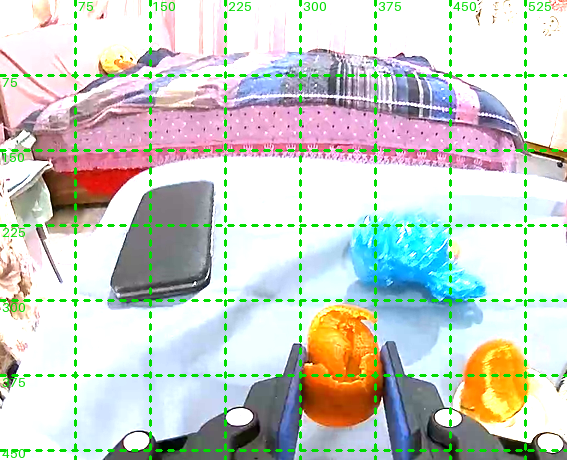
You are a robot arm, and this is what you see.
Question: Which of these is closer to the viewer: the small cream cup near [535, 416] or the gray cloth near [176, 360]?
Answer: the small cream cup

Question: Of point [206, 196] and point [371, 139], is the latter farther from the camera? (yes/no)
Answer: yes

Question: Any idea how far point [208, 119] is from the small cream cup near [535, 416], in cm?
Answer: 122.0 cm

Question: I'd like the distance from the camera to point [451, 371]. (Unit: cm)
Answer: 17.1 cm

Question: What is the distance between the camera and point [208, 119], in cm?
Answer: 116.3 cm

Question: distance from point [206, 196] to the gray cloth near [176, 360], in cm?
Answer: 18.2 cm

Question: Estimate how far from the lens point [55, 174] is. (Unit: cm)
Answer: 138.1 cm

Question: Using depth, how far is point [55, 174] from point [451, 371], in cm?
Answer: 176.0 cm

